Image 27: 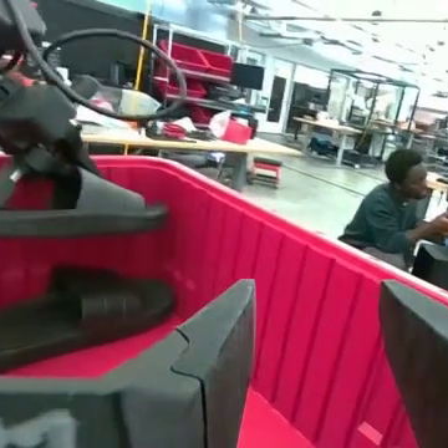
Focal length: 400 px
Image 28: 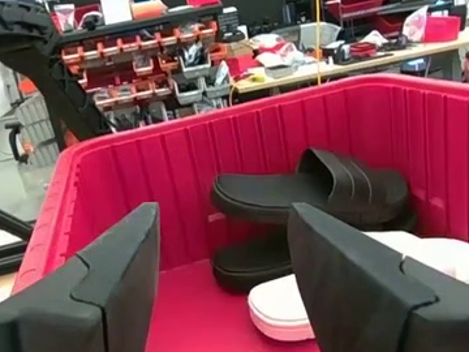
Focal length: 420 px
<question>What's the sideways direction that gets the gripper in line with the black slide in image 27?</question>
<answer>left</answer>
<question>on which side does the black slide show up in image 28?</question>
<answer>right</answer>
